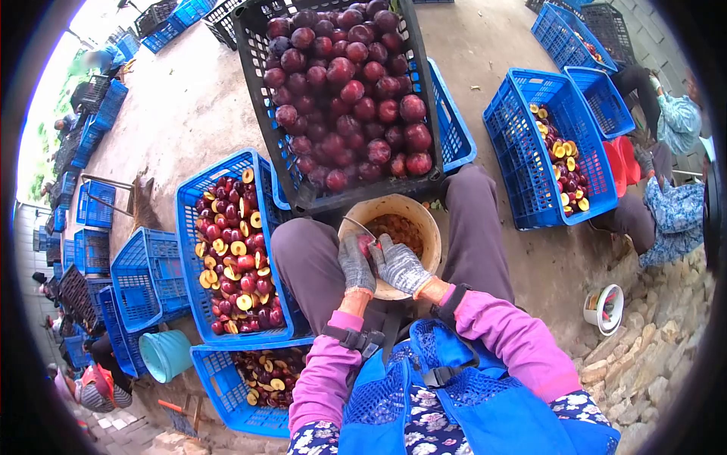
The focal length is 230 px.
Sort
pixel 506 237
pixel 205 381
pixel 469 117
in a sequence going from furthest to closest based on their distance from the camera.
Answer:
pixel 469 117 → pixel 506 237 → pixel 205 381

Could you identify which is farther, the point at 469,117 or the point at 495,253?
the point at 469,117

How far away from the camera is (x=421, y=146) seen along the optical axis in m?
0.445

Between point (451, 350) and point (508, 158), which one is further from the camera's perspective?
point (508, 158)

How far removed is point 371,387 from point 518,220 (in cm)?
80.8

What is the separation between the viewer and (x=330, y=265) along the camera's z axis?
0.418 meters

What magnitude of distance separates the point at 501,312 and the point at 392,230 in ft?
1.808

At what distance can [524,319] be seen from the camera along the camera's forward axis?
0.275m

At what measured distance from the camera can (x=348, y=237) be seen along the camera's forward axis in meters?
0.443

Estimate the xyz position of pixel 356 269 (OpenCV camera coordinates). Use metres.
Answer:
(-0.020, 0.089, 0.408)

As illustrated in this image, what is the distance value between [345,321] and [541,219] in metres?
0.690

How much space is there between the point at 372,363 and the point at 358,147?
0.430 metres

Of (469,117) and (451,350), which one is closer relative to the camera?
(451,350)

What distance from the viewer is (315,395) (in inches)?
10.82

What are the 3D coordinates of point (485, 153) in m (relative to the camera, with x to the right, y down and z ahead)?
(0.483, -0.272, 0.845)

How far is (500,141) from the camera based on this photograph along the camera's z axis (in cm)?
77.3

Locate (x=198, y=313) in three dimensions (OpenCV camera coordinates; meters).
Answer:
(-0.543, 0.300, 0.552)

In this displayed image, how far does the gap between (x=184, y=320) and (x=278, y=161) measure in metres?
1.114

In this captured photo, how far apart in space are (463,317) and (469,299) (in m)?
0.031

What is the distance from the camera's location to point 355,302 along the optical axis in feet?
1.287

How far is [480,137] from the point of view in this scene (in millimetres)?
862

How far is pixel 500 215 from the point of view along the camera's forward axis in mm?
816

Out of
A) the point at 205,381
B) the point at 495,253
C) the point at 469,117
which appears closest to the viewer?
the point at 495,253
